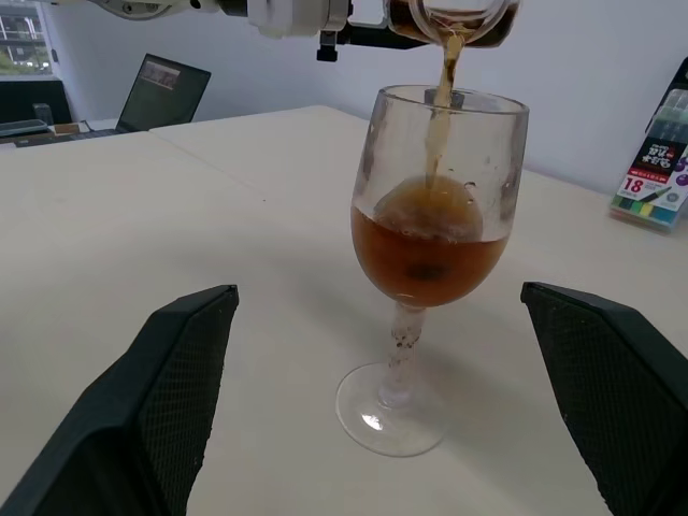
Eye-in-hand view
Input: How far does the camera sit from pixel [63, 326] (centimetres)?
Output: 28.3
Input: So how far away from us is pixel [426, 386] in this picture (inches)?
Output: 10.3
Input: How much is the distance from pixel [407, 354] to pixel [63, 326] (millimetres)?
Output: 228
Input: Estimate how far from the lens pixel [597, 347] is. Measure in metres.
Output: 0.075
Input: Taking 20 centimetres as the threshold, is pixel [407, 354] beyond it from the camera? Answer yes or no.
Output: Yes.
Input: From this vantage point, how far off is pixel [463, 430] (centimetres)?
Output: 23.6
